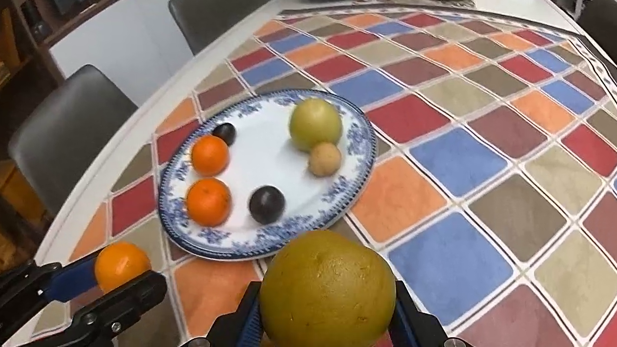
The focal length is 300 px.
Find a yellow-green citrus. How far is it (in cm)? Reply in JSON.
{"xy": [327, 296], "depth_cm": 9.0}
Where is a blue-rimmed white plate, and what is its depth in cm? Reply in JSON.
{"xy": [267, 144], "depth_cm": 30.1}
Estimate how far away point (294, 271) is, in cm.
9.5
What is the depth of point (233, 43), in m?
0.553
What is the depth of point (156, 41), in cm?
90.0
